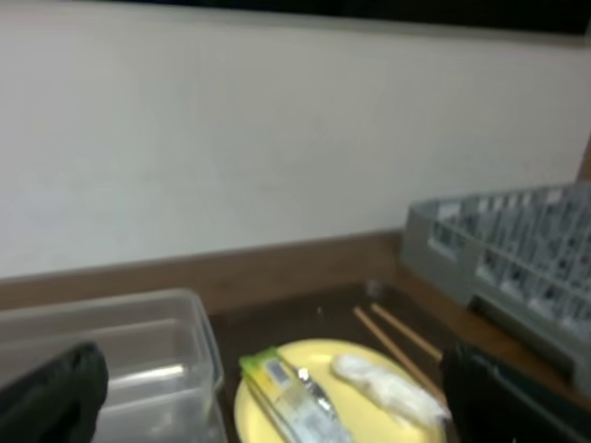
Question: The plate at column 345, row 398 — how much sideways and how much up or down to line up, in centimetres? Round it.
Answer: 7 centimeters right, 26 centimeters down

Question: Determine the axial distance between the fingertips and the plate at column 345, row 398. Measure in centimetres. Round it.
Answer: about 21 centimeters

